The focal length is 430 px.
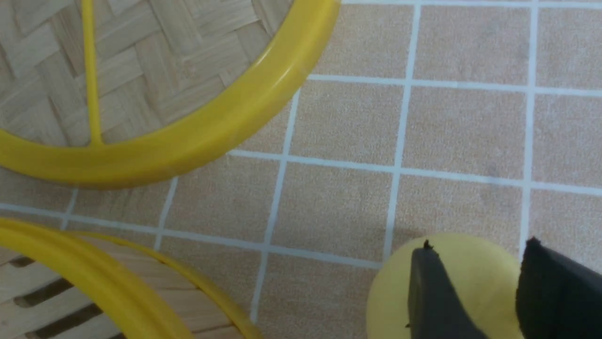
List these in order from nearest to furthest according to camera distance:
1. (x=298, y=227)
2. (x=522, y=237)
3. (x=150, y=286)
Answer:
(x=150, y=286) → (x=522, y=237) → (x=298, y=227)

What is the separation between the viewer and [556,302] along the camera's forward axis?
0.291ft

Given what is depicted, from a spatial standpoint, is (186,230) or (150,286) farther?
(186,230)

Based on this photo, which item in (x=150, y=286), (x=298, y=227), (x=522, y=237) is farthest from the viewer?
(x=298, y=227)

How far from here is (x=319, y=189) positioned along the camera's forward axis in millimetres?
171

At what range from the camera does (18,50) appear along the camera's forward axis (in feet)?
0.639

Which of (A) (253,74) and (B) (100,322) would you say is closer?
(B) (100,322)

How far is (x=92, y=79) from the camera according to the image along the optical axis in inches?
7.02

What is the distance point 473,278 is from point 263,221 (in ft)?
0.275

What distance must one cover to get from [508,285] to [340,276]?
0.193 feet

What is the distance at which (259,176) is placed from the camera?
0.179 meters

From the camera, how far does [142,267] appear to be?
5.37 inches

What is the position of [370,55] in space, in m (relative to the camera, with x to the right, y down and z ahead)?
(0.025, -0.051, 0.180)

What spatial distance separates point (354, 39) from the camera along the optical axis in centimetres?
18.3

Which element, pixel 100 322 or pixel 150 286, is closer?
pixel 150 286

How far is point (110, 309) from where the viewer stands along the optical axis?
0.106 metres

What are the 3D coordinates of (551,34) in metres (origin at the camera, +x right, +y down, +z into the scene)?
(0.089, -0.053, 0.158)

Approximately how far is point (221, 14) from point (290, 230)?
0.093m

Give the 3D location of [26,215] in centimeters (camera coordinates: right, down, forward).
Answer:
(-13.3, 1.8, 20.0)

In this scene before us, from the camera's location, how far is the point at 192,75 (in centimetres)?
17.3

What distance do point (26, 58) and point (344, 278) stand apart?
17.0cm

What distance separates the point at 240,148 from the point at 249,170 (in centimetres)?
1.1

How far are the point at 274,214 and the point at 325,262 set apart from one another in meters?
0.029
